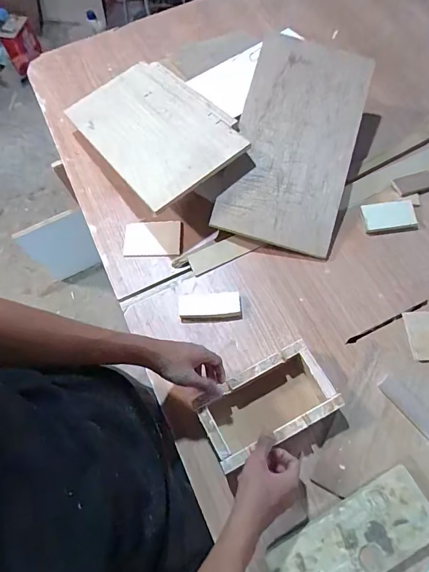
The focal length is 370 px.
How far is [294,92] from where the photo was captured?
740 mm

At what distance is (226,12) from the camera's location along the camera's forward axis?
957mm

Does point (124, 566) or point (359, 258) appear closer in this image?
point (124, 566)

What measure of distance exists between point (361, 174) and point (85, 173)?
602mm

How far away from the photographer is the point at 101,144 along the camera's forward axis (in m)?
0.785

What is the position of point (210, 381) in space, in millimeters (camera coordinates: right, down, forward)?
(-7, 141, 549)

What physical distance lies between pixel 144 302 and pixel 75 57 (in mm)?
718

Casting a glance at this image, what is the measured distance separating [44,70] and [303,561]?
117.2 centimetres

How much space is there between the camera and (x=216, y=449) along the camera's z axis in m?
0.546

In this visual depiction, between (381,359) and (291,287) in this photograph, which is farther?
(291,287)

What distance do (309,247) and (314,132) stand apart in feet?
0.756

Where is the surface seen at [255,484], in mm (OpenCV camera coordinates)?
(51, 251, 468)

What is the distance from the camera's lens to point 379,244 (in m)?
0.713

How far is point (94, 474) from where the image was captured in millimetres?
342

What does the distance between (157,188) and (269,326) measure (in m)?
0.330

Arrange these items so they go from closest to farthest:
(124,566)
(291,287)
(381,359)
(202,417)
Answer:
(124,566) → (202,417) → (381,359) → (291,287)

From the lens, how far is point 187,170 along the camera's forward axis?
713mm

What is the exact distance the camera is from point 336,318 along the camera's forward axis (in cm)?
66.7

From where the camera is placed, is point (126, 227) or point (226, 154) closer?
point (226, 154)

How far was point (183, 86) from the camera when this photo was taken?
792mm

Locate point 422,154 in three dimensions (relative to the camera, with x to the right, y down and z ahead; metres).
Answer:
(0.441, -0.279, 0.787)

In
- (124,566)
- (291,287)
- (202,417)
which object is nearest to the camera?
(124,566)

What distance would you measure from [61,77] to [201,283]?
0.694m
